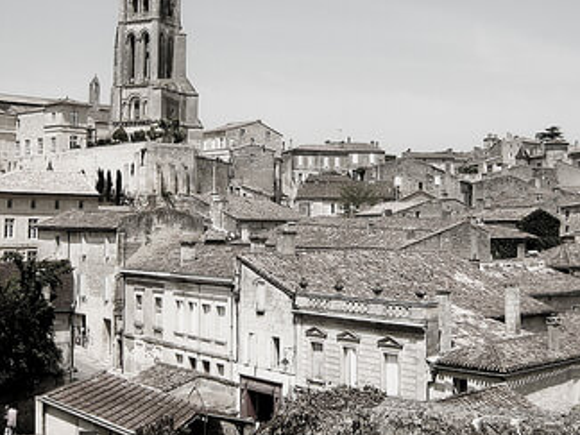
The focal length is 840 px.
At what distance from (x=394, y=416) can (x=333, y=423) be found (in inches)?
16.6

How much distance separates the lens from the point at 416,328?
77.2 ft

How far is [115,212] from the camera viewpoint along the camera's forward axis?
48936 millimetres

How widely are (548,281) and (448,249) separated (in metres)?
8.77

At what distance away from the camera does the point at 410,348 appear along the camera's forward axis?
2377 cm

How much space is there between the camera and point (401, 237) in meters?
44.2

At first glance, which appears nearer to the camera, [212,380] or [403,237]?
[212,380]

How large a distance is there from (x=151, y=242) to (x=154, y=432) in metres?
22.1

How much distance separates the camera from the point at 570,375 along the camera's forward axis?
933 inches

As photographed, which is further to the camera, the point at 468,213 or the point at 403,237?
the point at 468,213

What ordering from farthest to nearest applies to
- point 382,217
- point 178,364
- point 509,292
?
point 382,217 → point 178,364 → point 509,292

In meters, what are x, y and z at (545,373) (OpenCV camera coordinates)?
(6.88, 4.19, 22.63)

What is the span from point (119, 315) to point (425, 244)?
14.7 m

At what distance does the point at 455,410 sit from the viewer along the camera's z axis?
5642 mm

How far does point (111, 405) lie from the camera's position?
74.0 feet

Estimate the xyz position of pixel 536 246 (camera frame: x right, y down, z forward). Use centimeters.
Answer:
(1761, 207, 5948)

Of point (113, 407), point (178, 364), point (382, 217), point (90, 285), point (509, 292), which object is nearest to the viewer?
point (113, 407)

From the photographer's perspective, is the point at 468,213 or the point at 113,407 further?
the point at 468,213

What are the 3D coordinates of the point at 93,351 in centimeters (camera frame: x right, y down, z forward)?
(-949, 649, 4218)

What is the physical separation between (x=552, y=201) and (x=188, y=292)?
4717 cm

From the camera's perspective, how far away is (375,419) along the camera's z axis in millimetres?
5787

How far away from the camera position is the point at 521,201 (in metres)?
75.7

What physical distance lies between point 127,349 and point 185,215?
8.44 m
